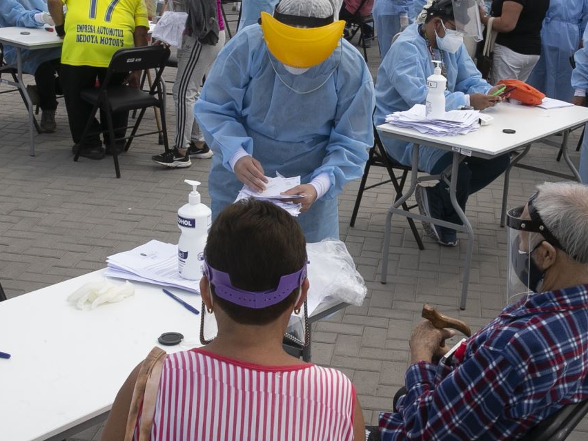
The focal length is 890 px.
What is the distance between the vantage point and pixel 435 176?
16.5 ft

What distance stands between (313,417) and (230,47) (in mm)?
2122

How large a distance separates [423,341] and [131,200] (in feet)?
13.2

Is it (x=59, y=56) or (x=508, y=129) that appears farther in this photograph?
(x=59, y=56)

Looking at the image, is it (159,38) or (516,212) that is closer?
(516,212)

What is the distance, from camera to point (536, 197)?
2221 mm

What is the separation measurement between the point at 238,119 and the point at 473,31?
8.43ft

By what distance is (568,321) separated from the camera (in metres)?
2.06

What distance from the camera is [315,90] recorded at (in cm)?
345

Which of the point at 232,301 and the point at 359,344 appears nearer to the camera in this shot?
the point at 232,301

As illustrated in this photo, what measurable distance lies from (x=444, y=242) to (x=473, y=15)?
1.42m

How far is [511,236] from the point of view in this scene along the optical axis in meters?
2.49

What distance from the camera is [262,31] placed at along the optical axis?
133 inches

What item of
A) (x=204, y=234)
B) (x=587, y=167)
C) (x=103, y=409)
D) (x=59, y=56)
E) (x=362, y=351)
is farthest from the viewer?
(x=59, y=56)

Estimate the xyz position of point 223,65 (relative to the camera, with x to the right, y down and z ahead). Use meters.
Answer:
(-0.27, -0.60, 3.48)

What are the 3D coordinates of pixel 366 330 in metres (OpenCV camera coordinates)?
(0.36, 0.55, 4.45)

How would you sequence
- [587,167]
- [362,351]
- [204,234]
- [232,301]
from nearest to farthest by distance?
[232,301] → [204,234] → [362,351] → [587,167]

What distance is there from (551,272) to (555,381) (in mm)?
277

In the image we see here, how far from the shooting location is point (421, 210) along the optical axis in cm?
556

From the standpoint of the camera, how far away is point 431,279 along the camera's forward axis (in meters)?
5.15

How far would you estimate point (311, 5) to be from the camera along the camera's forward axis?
327cm

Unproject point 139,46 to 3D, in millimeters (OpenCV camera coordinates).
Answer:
(-1143, -1292, 6703)

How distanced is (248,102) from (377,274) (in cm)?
192
